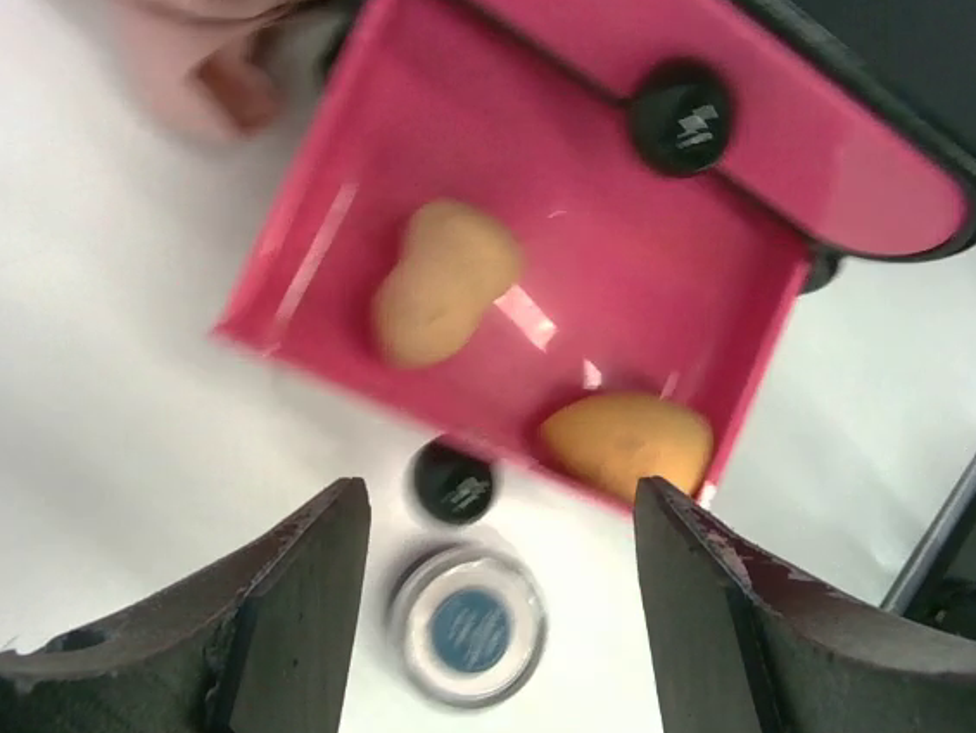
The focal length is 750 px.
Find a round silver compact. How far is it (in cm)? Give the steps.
Position in the image: (468, 628)
Edges: (444, 551), (495, 702)
Size in pixels = sqrt((495 - 444)**2 + (702 - 551)**2) = 159 px
Real size ~ 6.5 cm
Depth = focal length * real size / size in pixels = 750 * 6.5 / 159 = 30.7 cm
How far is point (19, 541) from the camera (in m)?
0.268
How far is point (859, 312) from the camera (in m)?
0.410
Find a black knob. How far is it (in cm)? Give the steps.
Position in the image: (683, 111)
Edges: (643, 158), (721, 79)
Size in pixels = sqrt((721 - 643)**2 + (158 - 79)**2) = 111 px
Real size ~ 2.7 cm
Depth = focal length * real size / size in pixels = 750 * 2.7 / 111 = 18.2 cm
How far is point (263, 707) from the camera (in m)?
0.083
